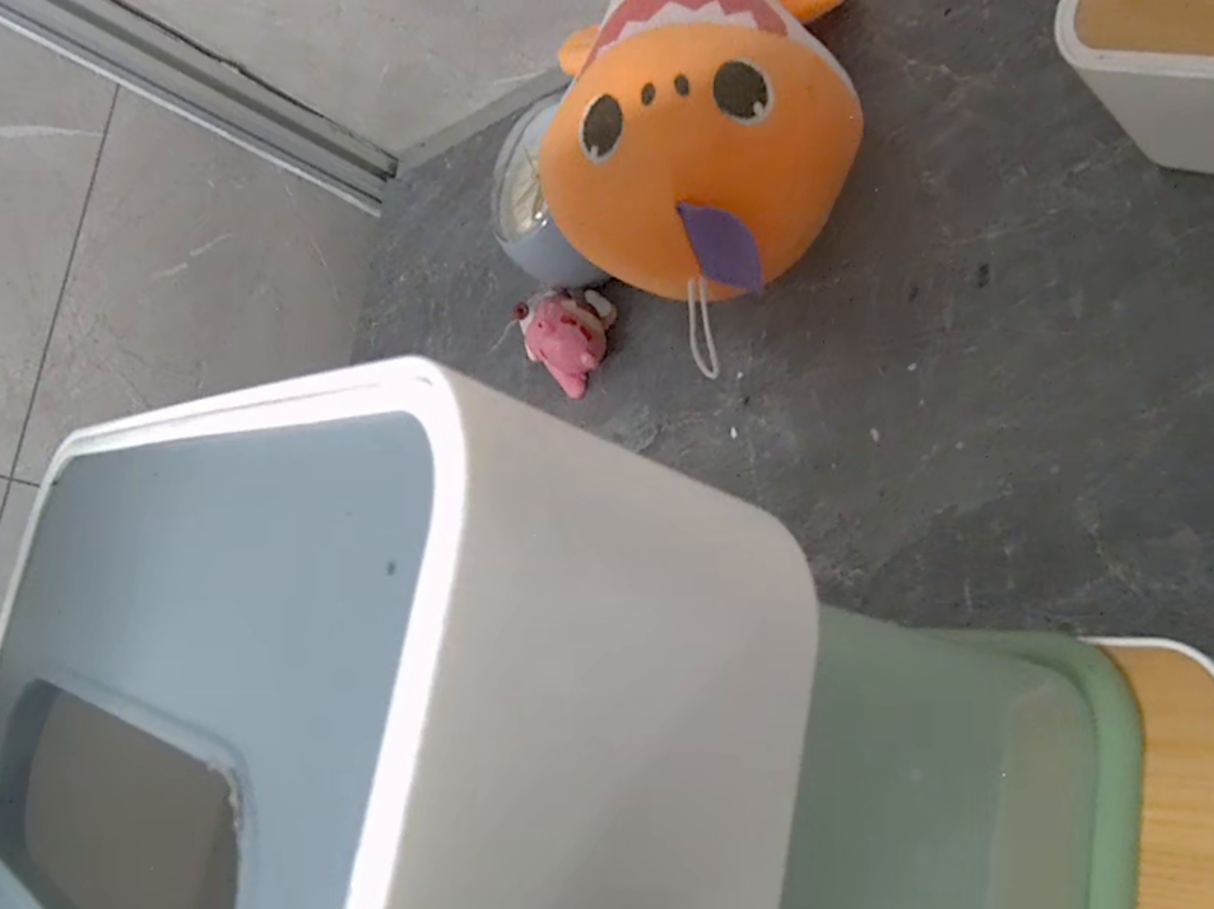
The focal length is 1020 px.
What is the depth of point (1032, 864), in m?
0.181
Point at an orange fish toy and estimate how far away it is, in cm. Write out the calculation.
Pixel: (697, 118)
Opposite edges: (604, 12), (864, 125)
Size in the image = √((864 − 604)² + (125 − 12)²) = 283 px
True size ≈ 10.9 cm
Distance from the camera = focal length × true size / size in the image = 1020 × 10.9 / 283 = 39.3 cm
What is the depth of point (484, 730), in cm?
9.2
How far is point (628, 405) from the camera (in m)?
0.492
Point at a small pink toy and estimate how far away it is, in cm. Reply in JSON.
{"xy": [567, 337], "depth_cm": 49.5}
